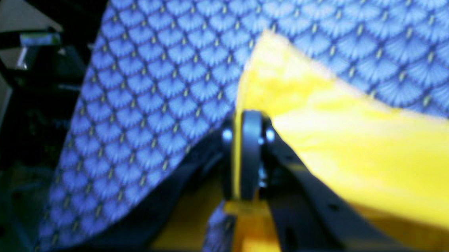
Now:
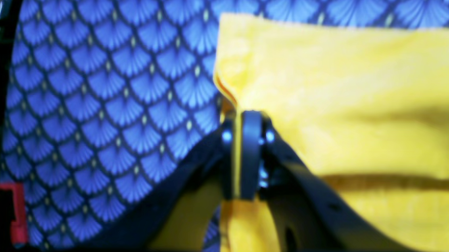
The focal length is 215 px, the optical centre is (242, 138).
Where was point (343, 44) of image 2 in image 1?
hidden
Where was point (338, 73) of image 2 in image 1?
hidden
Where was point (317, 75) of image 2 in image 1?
hidden
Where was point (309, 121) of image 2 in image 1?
out of view
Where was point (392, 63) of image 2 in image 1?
hidden
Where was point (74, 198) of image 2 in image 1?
out of view
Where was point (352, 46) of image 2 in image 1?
hidden
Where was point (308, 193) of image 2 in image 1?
on the gripper
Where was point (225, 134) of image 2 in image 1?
on the gripper
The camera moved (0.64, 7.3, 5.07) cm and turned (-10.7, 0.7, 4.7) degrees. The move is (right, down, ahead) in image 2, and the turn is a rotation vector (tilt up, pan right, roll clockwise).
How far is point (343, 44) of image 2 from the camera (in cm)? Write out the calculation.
In image 1: hidden, so can't triangulate
Depth ≈ 12.9 cm
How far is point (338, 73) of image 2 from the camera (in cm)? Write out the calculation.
In image 1: hidden, so can't triangulate
Depth ≈ 12.6 cm
